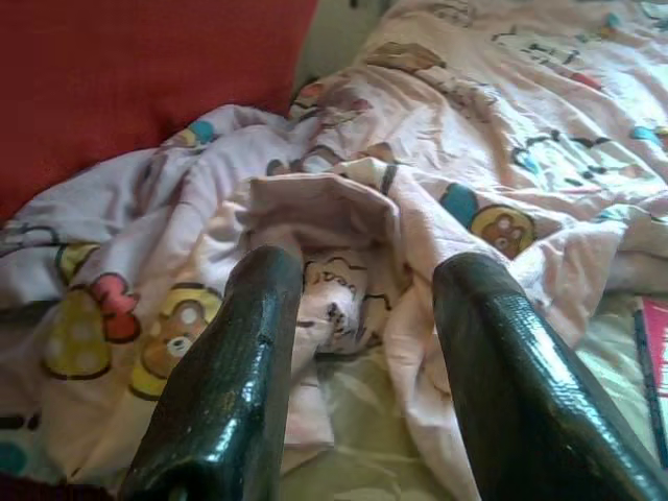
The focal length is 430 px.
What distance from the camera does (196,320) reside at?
0.277 m

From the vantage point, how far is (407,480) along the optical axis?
312mm

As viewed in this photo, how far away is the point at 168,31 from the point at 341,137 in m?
0.273

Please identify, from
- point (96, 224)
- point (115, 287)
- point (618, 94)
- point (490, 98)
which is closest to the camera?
point (115, 287)

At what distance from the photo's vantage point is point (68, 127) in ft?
1.267

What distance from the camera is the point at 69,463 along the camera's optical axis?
0.931 ft

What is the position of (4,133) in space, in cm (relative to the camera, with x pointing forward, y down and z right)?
(33.0, -9.3, -25.9)

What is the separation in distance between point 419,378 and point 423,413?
0.092ft

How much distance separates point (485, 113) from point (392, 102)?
148 millimetres

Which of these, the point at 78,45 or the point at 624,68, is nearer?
the point at 78,45

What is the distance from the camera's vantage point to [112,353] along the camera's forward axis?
0.299m

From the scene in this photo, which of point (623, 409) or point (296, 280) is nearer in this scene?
point (296, 280)

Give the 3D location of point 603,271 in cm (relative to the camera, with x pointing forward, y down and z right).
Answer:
(36.9, 1.7, 23.3)

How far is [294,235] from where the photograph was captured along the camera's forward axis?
366mm

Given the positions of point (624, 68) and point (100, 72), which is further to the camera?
point (624, 68)

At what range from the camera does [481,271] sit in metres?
0.089

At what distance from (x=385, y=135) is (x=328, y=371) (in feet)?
1.242

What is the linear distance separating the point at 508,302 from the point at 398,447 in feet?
0.922

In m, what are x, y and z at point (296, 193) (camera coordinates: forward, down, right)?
(0.347, -0.047, -0.033)

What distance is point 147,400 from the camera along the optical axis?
26.5 cm

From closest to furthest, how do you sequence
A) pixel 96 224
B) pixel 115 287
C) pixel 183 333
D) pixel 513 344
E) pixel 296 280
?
pixel 513 344, pixel 296 280, pixel 183 333, pixel 115 287, pixel 96 224

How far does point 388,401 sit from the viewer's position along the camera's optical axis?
1.112 feet

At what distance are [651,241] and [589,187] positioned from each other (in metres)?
0.158
